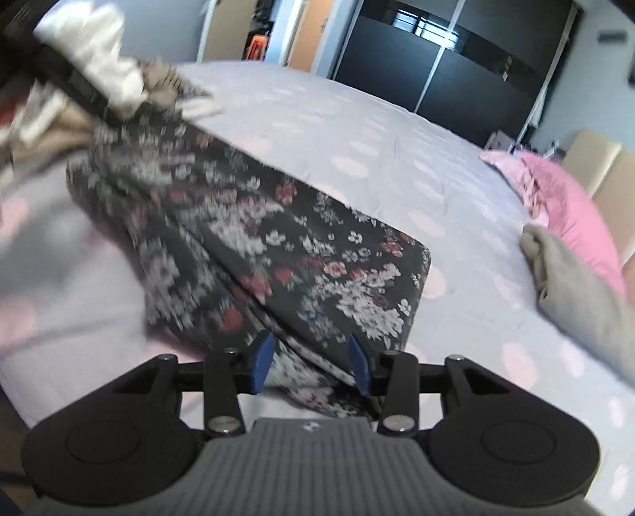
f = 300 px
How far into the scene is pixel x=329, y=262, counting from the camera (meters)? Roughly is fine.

0.26

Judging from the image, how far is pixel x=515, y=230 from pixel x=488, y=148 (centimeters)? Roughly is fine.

147

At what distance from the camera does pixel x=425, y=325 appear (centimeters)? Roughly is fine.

28

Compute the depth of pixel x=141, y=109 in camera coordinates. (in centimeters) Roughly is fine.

32

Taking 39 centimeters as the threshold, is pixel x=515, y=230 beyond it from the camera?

yes

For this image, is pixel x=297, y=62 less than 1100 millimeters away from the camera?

no

